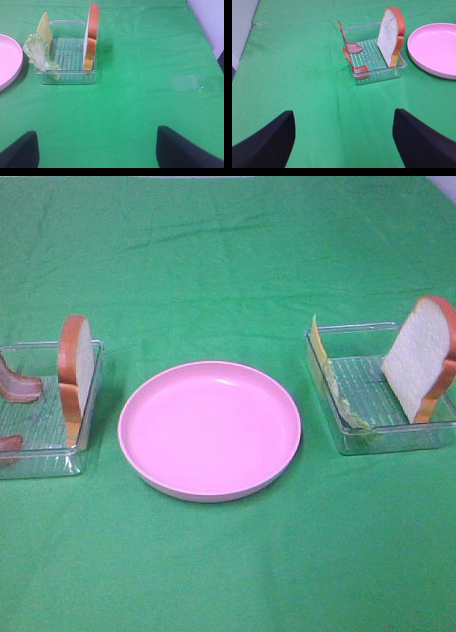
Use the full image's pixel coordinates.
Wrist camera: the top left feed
fingertips → the lettuce at [40, 54]:
14.0 in
